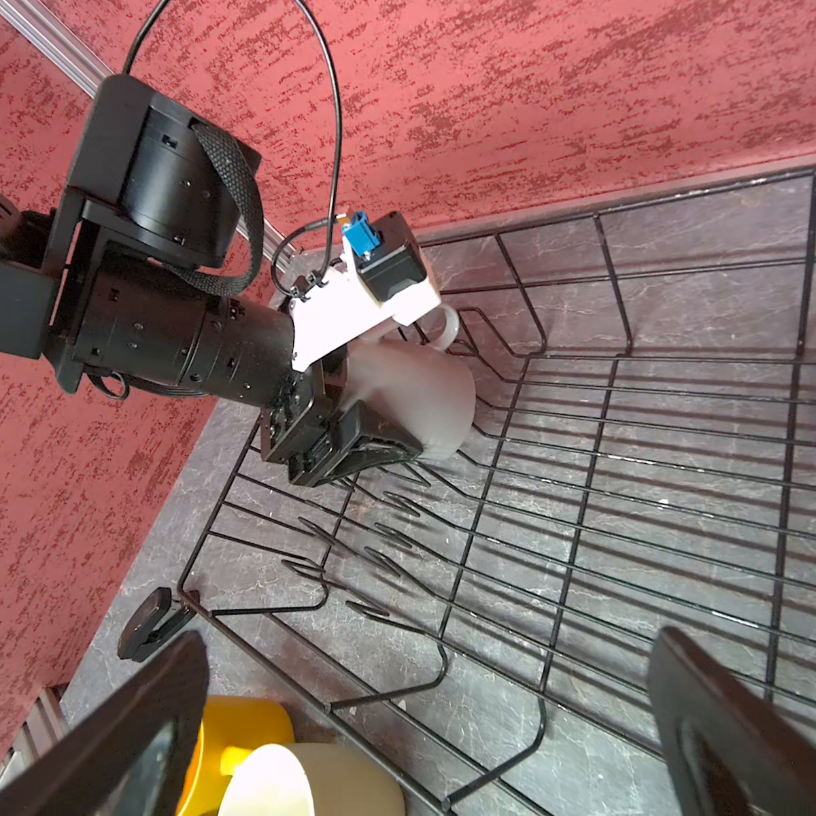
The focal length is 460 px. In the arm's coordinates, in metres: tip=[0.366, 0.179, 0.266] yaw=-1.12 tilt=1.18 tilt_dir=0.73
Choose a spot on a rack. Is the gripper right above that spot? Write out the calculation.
Rack: pixel (717, 468)
Going straight down, the gripper lands at: (663, 727)
Error right in the image ≈ 0.073 m
Error up in the image ≈ 0.134 m
Image right, in the arm's axes = (cos(yaw), sin(yaw)) = (cos(-1.12), sin(-1.12)) = (0.436, -0.900)
Image up, in the arm's axes = (-sin(yaw), cos(yaw)) = (0.900, 0.436)
Move = error right × image right + error up × image up = 0.073 × (0.436, -0.900) + 0.134 × (0.900, 0.436) = (0.152, -0.007) m
Goal = tip + move = (0.366, 0.179) + (0.152, -0.007) = (0.518, 0.172) m
Length of the move = √(0.152² + (-0.007)²) = 0.152 m
Lined up (within 0.02 m)? 0.152 ≥ 0.02, so no
